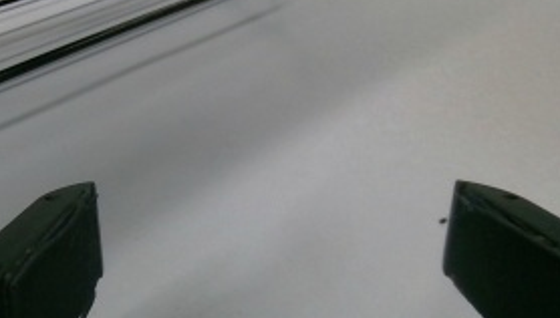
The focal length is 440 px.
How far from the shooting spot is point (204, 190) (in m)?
0.159

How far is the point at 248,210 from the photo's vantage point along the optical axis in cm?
15.6

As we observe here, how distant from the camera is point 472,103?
21.3 cm

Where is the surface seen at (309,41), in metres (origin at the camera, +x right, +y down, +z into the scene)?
(0.014, -0.059, 0.227)

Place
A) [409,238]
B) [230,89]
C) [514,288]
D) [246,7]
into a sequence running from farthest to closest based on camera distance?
[246,7] > [230,89] > [409,238] > [514,288]

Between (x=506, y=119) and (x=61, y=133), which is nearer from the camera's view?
(x=61, y=133)

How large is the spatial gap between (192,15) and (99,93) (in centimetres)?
7.3

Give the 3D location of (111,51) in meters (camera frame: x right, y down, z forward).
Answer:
(-0.079, -0.051, 0.200)

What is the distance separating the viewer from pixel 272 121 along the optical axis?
0.186m

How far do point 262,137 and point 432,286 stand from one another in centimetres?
8.2

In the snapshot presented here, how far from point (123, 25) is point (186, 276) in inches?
5.44

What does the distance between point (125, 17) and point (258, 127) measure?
9.9 centimetres

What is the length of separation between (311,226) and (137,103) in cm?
8.9

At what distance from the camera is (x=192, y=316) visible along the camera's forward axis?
0.128 metres

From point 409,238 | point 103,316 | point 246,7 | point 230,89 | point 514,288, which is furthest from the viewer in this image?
point 246,7

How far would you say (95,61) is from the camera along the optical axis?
7.65 inches

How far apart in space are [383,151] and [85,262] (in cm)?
13.2

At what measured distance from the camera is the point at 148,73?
7.65 inches

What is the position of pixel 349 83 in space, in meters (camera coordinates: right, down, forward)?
(0.031, -0.035, 0.209)

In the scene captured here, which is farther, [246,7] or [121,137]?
[246,7]

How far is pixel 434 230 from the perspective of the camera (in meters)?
0.163

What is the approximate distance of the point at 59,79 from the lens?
18.3cm

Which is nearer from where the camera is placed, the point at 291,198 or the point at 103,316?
the point at 103,316
